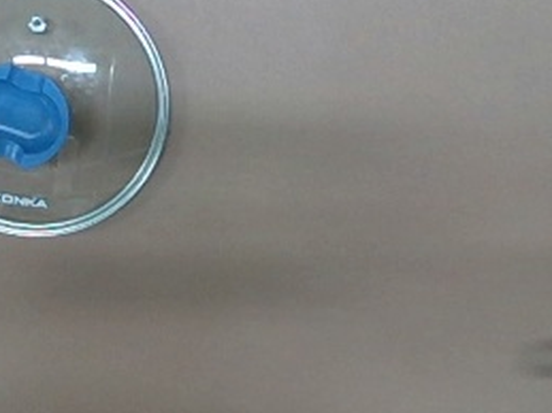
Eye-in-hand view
Prompt: Give the depth of point column 86, row 388 relative to the camera.
Options: 97 cm | 33 cm | 167 cm | 57 cm
Response: 57 cm

Prompt: Q: distance between point column 86, row 388 and point column 416, row 377?
Options: 23 cm | 153 cm | 44 cm | 82 cm
Response: 23 cm

Prompt: how far between point column 52, row 256 and point column 406, row 256
Options: 109 cm | 51 cm | 232 cm | 24 cm
Response: 24 cm

Prompt: How far off is point column 52, row 256 from whoever took this picture?
Options: 111 cm | 77 cm | 54 cm | 158 cm
Response: 54 cm

